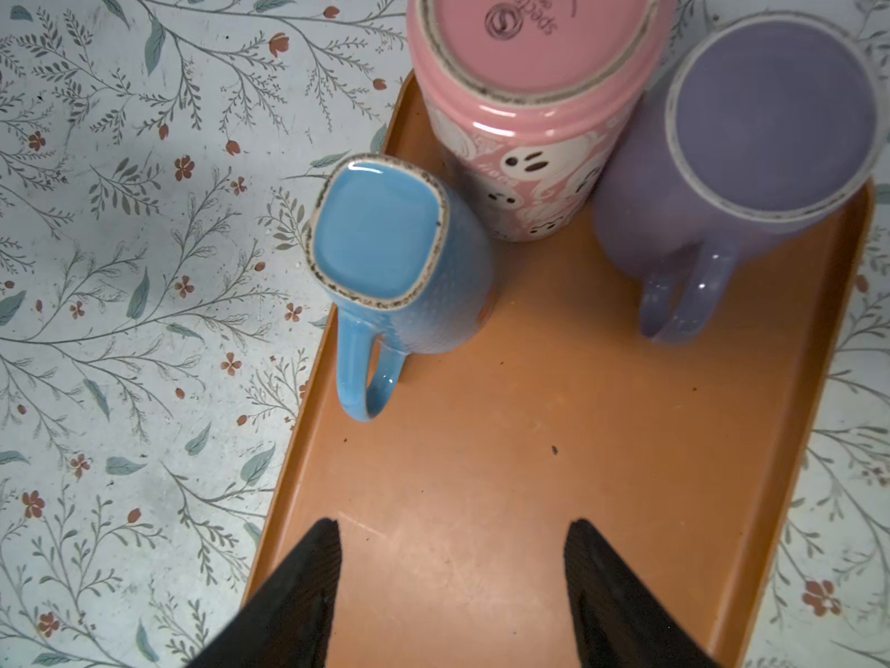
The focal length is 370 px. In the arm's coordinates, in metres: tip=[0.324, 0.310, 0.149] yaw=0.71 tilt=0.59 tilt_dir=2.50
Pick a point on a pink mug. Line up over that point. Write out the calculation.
Pink mug: pixel (534, 73)
Where the gripper would land: (481, 439)
Error right in the picture ≈ 0.025 m
Error up in the picture ≈ 0.126 m
Picture right, in the arm's axes = (cos(yaw), sin(yaw)) = (cos(0.71), sin(0.71)) = (0.758, 0.652)
Picture up, in the arm's axes = (-sin(yaw), cos(yaw)) = (-0.652, 0.758)
Move = error right × picture right + error up × picture up = 0.025 × (0.758, 0.652) + 0.126 × (-0.652, 0.758) = (-0.063, 0.112) m
New position = tip + move = (0.324, 0.310) + (-0.063, 0.112) = (0.261, 0.422) m
Distance to move = √((-0.063)² + 0.112²) = 0.129 m
Lined up to begin with (within 0.02 m)? 0.129 ≥ 0.02, so no
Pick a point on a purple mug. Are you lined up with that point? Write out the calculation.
Purple mug: pixel (752, 142)
Where the gripper would land: (481, 439)
Error right in the picture ≈ 0.106 m
Error up in the picture ≈ 0.116 m
Picture right, in the arm's axes = (cos(yaw), sin(yaw)) = (cos(0.71), sin(0.71)) = (0.758, 0.652)
Picture up, in the arm's axes = (-sin(yaw), cos(yaw)) = (-0.652, 0.758)
Move = error right × picture right + error up × picture up = 0.106 × (0.758, 0.652) + 0.116 × (-0.652, 0.758) = (0.005, 0.157) m
New position = tip + move = (0.324, 0.310) + (0.005, 0.157) = (0.329, 0.467) m
Distance to move = √(0.005² + 0.157²) = 0.157 m
Lined up (within 0.02 m)? 0.157 ≥ 0.02, so no
